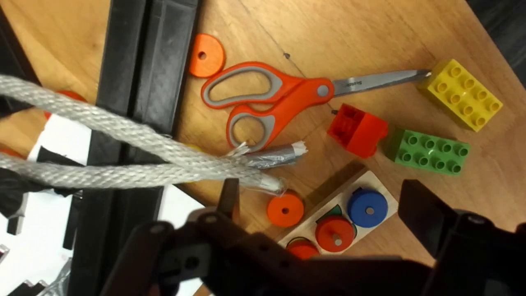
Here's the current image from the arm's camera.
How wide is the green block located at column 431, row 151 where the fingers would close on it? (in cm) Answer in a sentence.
It's about 3.1 cm across.
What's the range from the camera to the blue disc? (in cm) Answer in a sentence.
The depth is 27.8 cm.
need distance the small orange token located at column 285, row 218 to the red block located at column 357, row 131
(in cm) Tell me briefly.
Looks like 11.9 cm.
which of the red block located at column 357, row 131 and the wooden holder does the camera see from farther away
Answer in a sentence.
It's the wooden holder.
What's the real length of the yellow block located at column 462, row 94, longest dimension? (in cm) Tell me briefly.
Probably 6.4 cm.
